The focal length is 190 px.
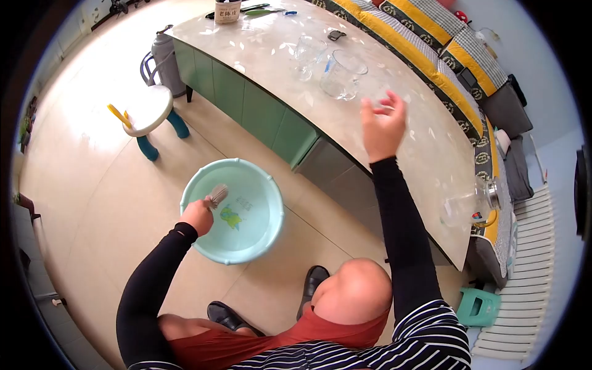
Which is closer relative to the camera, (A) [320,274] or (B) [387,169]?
(B) [387,169]

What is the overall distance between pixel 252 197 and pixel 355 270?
479 mm

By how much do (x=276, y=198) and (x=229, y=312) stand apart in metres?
0.463

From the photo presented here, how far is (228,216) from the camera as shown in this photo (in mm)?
666

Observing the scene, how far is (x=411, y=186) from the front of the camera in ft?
1.392

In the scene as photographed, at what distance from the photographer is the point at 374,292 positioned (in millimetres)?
292

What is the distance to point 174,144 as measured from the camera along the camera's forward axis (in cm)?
62.8

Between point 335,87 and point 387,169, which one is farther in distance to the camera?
point 335,87

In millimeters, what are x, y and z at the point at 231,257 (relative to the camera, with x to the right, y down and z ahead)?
(-217, 204, 545)

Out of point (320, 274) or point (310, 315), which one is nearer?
point (310, 315)

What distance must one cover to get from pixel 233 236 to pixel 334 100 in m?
0.530

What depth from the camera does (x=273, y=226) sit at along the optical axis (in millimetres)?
637

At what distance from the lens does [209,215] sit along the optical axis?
42.4cm

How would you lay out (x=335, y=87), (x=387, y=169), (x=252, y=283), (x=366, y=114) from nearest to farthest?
(x=366, y=114), (x=387, y=169), (x=335, y=87), (x=252, y=283)

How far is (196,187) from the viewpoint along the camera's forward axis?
576 millimetres

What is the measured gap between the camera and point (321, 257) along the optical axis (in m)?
0.711

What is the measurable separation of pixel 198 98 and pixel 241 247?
69.4 cm

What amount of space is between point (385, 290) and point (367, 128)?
296 millimetres

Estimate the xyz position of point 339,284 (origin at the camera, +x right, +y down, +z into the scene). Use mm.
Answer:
(79, 182, 339)

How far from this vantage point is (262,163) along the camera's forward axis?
2.429 feet

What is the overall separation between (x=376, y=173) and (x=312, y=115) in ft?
0.597

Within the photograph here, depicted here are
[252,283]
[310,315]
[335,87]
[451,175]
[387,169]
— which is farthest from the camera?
[252,283]

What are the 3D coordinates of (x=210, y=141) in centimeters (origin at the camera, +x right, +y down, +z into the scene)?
(-36.8, -20.8, 70.2)
